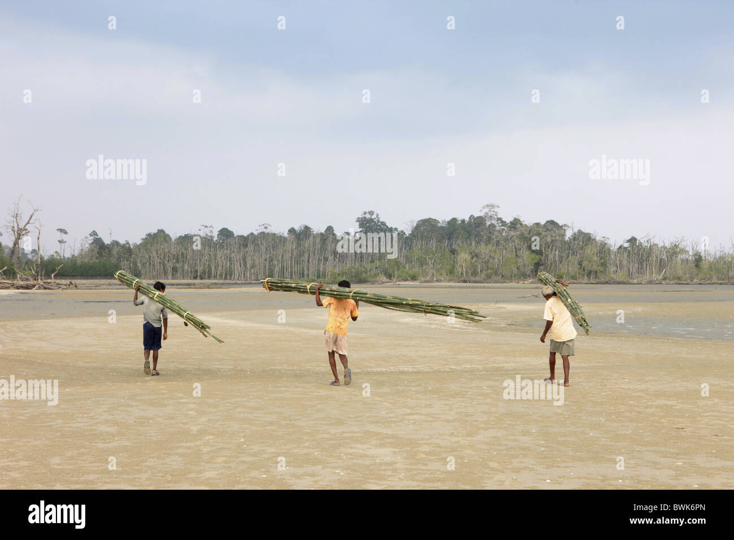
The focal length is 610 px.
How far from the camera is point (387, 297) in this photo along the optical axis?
10.1 meters

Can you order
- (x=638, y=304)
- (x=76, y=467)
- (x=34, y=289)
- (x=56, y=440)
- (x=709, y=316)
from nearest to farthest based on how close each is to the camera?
(x=76, y=467) < (x=56, y=440) < (x=709, y=316) < (x=638, y=304) < (x=34, y=289)

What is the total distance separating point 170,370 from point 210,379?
138cm

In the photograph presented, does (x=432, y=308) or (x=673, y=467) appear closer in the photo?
(x=673, y=467)

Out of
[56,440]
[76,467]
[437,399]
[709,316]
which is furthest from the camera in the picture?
[709,316]

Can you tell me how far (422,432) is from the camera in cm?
693

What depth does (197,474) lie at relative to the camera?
17.4 feet

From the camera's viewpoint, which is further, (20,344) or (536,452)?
(20,344)

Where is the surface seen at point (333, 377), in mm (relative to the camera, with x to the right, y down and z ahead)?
(-613, 1963, 11117)

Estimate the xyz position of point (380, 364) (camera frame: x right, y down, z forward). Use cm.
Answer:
(29, 201, 1295)

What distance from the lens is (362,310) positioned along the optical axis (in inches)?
1092

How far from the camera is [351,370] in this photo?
39.6 ft

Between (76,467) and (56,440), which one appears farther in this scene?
(56,440)

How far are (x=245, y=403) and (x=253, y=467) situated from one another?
3205 millimetres

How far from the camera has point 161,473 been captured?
5316 millimetres

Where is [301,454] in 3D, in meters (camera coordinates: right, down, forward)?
(-0.64, 1.81, 5.97)

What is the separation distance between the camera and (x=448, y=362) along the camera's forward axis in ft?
43.7

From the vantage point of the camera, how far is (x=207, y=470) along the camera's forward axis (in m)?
5.41

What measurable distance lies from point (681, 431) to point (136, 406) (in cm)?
691

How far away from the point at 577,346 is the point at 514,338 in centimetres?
266

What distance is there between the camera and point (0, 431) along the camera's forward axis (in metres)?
6.91

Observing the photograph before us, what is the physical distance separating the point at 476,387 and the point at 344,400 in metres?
2.38

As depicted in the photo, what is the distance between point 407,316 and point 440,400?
17185 millimetres
